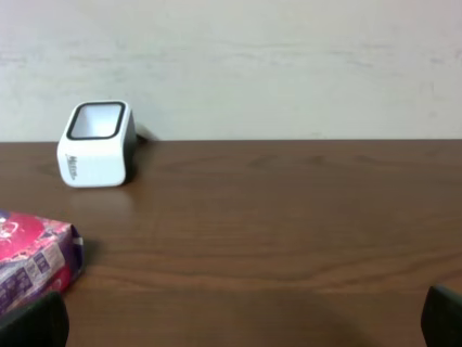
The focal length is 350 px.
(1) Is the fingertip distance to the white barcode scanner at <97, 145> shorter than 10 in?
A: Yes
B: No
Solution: B
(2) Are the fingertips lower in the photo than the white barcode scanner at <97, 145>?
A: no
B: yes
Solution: B
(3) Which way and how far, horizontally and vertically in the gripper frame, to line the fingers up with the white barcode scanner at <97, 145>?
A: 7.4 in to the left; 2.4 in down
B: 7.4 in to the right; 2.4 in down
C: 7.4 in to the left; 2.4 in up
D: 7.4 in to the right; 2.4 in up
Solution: A
